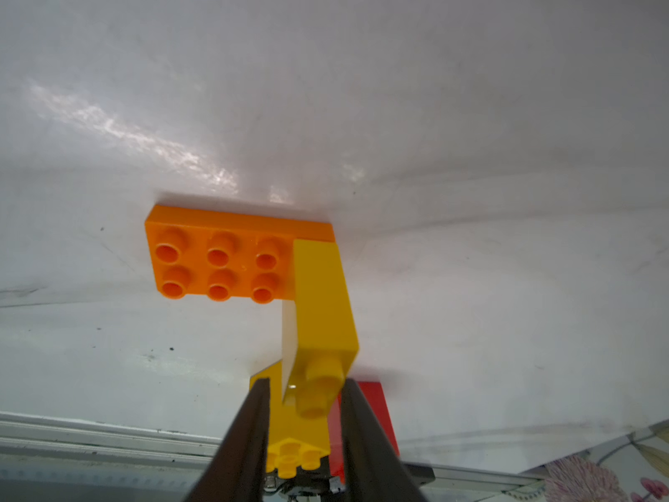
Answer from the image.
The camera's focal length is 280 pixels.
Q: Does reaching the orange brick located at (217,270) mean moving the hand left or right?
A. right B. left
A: B. left
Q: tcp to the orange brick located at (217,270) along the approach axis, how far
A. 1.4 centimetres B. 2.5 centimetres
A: B. 2.5 centimetres
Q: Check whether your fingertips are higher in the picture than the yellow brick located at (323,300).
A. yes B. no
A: B. no
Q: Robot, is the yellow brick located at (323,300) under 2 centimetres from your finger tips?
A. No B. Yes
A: A. No
